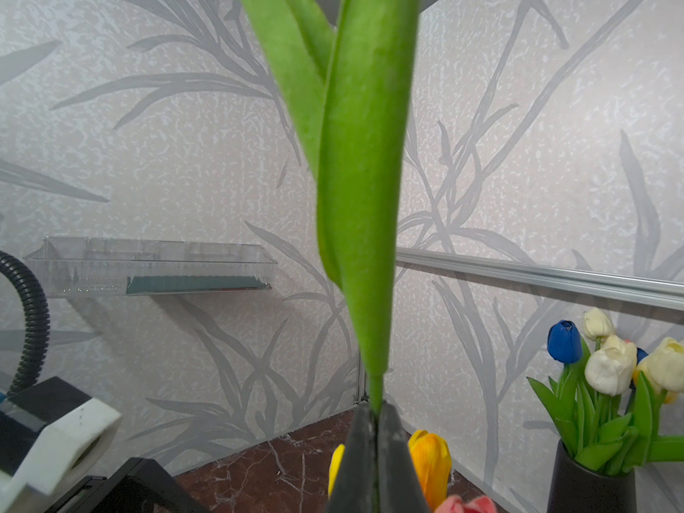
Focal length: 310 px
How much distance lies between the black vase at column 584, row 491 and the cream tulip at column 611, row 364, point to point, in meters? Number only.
0.140
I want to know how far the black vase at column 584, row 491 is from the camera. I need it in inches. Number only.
12.8
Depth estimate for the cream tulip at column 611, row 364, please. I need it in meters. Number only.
0.296
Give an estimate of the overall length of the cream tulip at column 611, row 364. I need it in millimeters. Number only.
61
